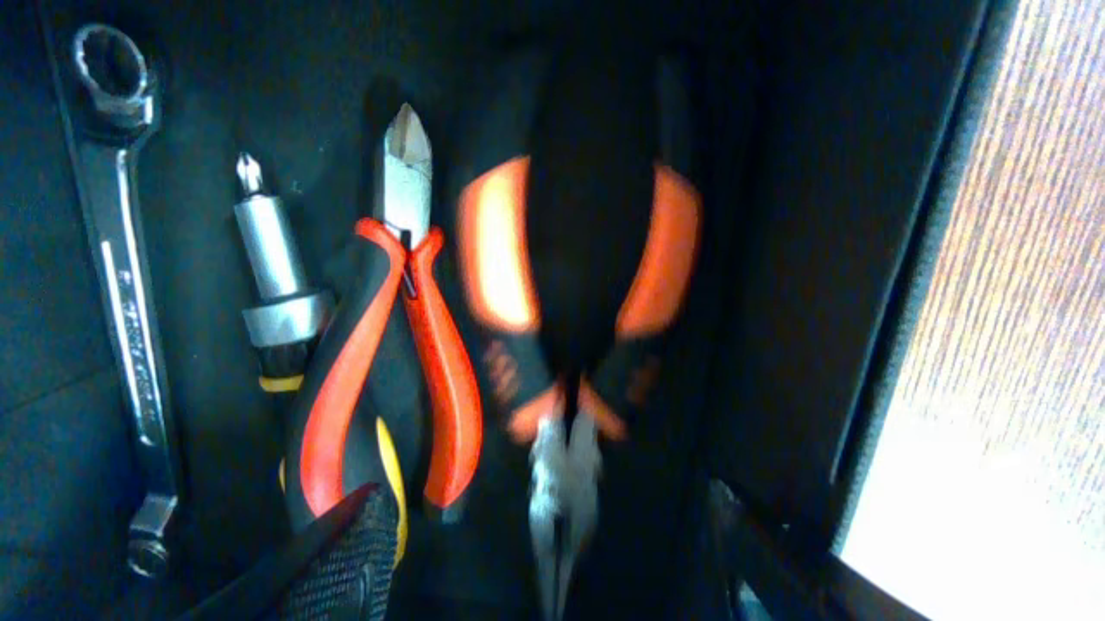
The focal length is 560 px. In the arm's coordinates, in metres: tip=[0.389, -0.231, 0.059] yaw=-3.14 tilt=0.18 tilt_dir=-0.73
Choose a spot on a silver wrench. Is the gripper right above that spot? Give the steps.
Silver wrench: pixel (113, 106)
Going straight down, the gripper lands at: (581, 364)
Offset right in the picture ≈ -0.118 m
Offset up in the picture ≈ 0.065 m
Picture right, in the arm's axes = (cos(yaw), sin(yaw)) = (cos(-3.14), sin(-3.14)) = (-1.000, -0.002)
Picture up, in the arm's axes = (-sin(yaw), cos(yaw)) = (0.002, -1.000)
Move = offset right * picture right + offset up * picture up = -0.118 * (-1.000, -0.002) + 0.065 * (0.002, -1.000) = (0.118, -0.065) m
Goal = tip + move = (0.389, -0.231) + (0.118, -0.065) = (0.507, -0.296) m
Length of the move = sqrt(0.118^2 + (-0.065)^2) = 0.135 m
Lined up (within 0.02 m)? 0.135 >= 0.02, so no
